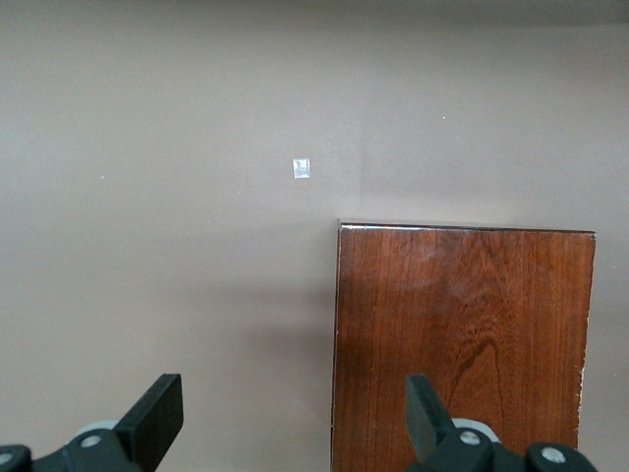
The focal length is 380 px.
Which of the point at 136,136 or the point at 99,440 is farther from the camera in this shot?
the point at 136,136

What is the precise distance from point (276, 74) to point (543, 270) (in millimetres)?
451

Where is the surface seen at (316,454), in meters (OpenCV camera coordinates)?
(-0.001, 0.354, 0.625)

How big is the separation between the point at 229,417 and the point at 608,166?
718 mm

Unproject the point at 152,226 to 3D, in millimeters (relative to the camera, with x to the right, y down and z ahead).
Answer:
(-262, -22, 603)

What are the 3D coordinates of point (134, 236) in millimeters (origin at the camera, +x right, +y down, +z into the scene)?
(-293, -6, 605)

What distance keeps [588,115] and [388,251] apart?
1.433 ft

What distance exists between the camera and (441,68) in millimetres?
573

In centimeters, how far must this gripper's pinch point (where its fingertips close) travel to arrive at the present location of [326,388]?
48.6

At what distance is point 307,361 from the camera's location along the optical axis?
613mm

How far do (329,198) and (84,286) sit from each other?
1.388 ft

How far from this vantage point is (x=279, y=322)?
2.000ft

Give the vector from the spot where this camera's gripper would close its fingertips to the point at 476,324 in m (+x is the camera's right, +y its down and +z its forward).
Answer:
(0.173, 0.023, 0.224)

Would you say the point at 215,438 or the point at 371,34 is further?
the point at 215,438

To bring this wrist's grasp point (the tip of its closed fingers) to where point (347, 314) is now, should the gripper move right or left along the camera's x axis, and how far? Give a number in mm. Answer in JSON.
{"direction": "right", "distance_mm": 41}

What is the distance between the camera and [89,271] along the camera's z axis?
61.2cm

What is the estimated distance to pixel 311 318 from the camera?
608 mm

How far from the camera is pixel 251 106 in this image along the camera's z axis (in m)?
0.58

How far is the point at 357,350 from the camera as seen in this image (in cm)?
39.4

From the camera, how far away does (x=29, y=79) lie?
589 mm

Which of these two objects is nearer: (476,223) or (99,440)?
(99,440)

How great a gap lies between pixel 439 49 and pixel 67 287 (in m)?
0.70

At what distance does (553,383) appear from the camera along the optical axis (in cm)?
39.1

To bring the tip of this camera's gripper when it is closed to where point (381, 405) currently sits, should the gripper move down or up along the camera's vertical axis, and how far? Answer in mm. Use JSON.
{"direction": "down", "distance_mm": 111}

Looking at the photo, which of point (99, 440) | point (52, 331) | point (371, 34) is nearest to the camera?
point (99, 440)

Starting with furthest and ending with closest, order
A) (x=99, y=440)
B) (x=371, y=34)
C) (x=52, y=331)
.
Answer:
(x=52, y=331) → (x=371, y=34) → (x=99, y=440)

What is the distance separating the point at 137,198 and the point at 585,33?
2.386 feet
